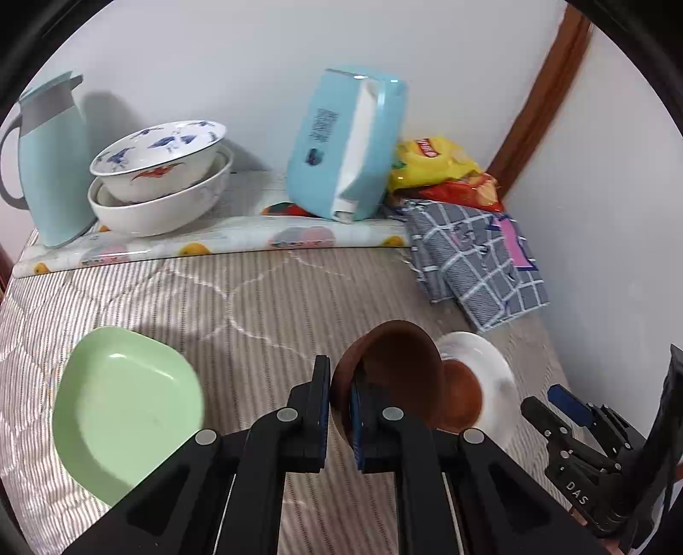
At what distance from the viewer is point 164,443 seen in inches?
5.90

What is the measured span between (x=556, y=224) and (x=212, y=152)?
2.124ft

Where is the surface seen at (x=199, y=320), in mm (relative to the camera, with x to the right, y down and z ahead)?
(-134, 23, 230)

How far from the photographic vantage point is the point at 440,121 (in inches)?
15.78

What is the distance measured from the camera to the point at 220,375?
20.7cm

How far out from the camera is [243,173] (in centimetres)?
38.2

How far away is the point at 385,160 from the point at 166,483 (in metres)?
0.274

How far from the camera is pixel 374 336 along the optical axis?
11.4 cm

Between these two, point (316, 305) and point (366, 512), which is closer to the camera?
point (366, 512)

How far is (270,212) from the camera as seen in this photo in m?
0.339

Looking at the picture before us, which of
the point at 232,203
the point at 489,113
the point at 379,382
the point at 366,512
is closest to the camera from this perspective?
the point at 379,382

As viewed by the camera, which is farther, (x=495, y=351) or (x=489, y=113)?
(x=489, y=113)

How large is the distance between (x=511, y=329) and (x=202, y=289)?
424mm

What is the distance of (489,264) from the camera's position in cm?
34.7

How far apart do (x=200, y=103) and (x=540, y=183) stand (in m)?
0.690

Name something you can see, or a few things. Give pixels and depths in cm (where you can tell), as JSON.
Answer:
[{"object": "light blue jug", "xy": [51, 167]}, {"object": "dark brown bowl", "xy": [396, 363], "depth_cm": 13.7}]

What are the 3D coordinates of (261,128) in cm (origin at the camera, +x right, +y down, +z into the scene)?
(-11.9, -26.6, 34.3)

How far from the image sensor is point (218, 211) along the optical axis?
1.046 feet
